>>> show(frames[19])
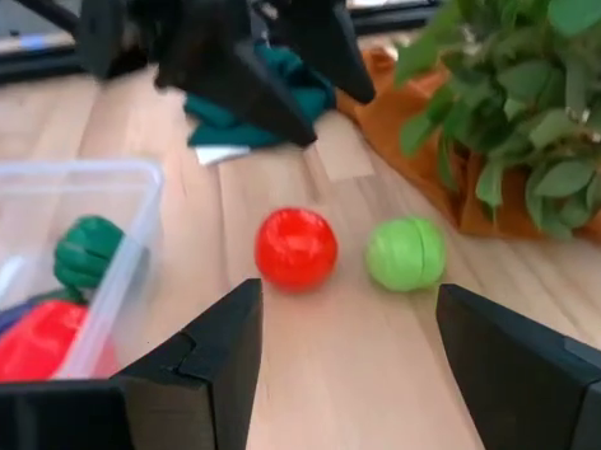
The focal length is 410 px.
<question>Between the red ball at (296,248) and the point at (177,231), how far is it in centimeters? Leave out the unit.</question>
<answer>11.7</answer>
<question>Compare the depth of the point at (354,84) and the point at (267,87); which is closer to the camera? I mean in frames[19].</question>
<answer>point at (267,87)</answer>
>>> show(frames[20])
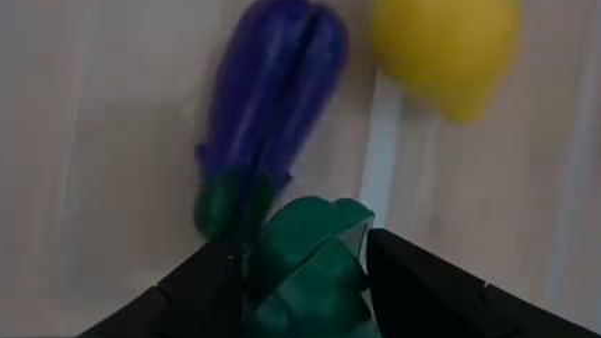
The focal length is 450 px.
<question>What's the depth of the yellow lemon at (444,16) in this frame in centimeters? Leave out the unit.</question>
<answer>13.1</answer>
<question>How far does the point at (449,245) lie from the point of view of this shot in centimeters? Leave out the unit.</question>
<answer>18.9</answer>
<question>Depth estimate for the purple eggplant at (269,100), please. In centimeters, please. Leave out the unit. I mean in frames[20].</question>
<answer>12.0</answer>
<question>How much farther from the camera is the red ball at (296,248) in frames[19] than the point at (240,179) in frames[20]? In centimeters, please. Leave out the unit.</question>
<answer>13.3</answer>
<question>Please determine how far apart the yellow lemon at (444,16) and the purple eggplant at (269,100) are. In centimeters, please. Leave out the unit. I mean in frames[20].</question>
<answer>5.6</answer>
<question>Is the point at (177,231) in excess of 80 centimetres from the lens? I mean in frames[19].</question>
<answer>nope</answer>
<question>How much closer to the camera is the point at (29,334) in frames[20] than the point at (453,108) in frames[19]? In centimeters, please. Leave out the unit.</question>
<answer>11.6</answer>
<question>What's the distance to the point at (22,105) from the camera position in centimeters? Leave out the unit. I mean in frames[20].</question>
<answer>12.7</answer>
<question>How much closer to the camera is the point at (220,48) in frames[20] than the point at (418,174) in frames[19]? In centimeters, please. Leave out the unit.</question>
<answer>19.3</answer>
